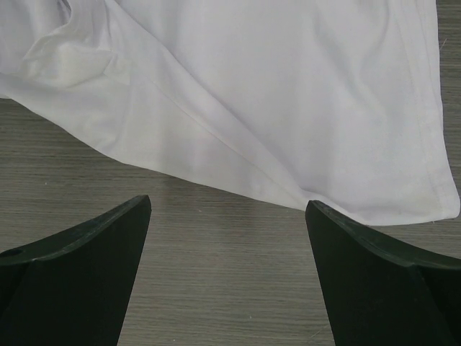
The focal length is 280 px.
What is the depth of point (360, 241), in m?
0.089
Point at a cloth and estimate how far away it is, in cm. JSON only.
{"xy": [289, 102], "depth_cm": 25.3}
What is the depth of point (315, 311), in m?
0.262
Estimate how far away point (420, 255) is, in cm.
7.6
